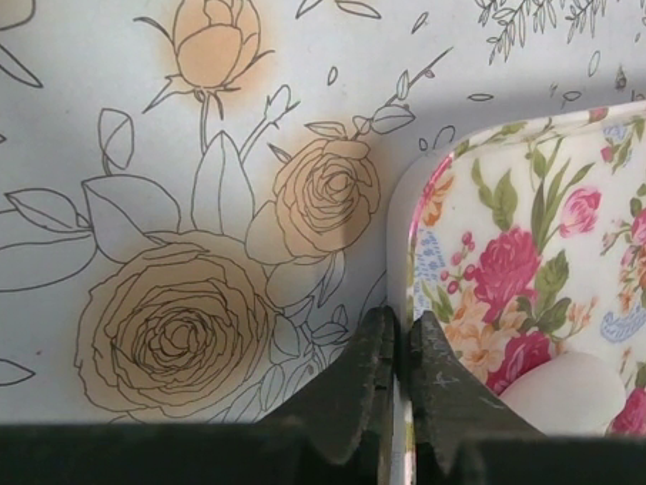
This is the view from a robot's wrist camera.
In this picture, how far from the camera is the spot at (x=408, y=208)?
A. 3.1 inches B. 5.2 inches

B. 5.2 inches

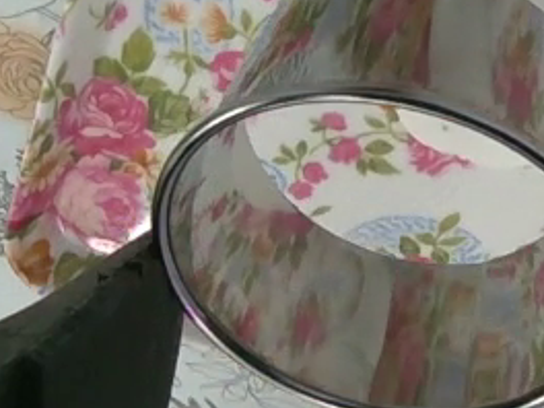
In this picture, how far from the camera is the spot at (x=174, y=231)?
A. 21.6 inches B. 5.3 inches C. 10.7 inches

B. 5.3 inches

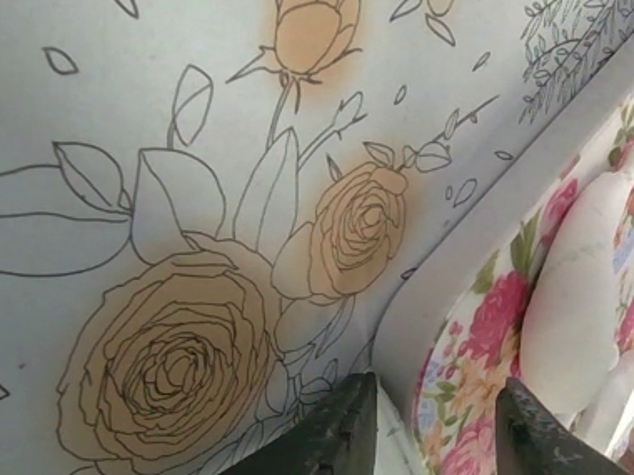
In this picture, how far from the camera is the spot at (x=286, y=50)?
A. 1.9 inches B. 4.2 inches

B. 4.2 inches

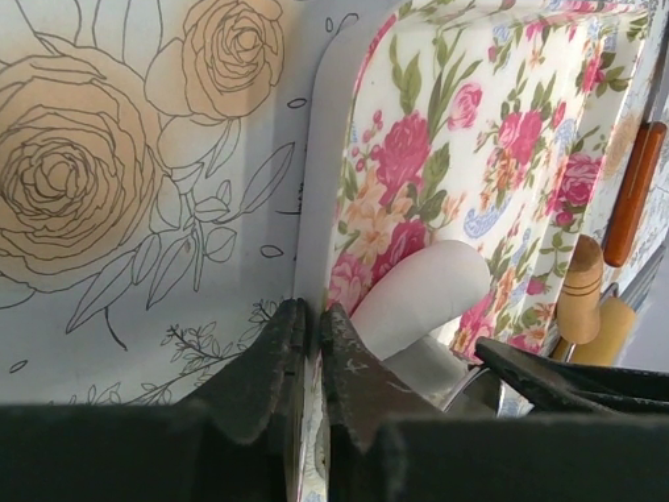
In this picture, how far from the camera is the spot at (x=75, y=312)?
A. 6.5 inches B. 4.1 inches C. 1.7 inches D. 2.6 inches

B. 4.1 inches

